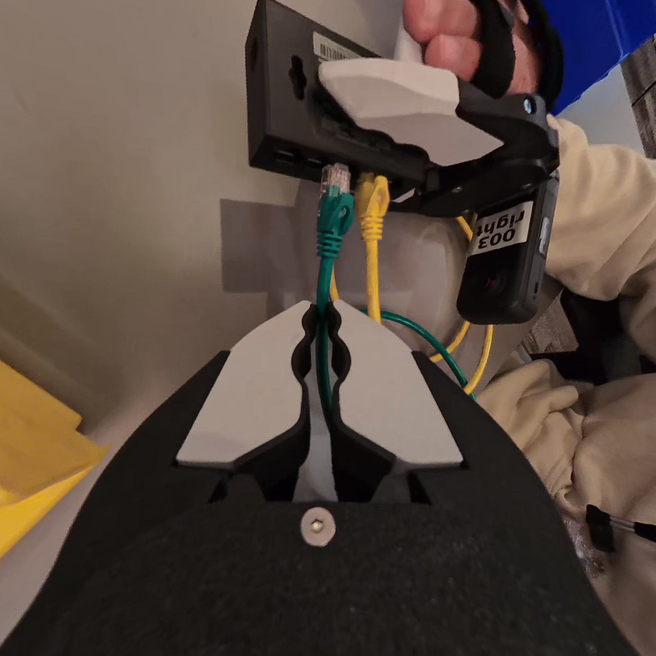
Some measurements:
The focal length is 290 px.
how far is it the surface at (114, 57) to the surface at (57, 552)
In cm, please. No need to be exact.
29 centimeters.
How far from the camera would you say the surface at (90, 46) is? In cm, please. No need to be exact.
16 centimeters.
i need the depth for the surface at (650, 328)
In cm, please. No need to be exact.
35 centimeters.
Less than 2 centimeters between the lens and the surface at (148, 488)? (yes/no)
No.
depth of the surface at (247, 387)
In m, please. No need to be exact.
0.08 meters.
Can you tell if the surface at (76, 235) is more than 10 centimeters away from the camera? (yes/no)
Yes.
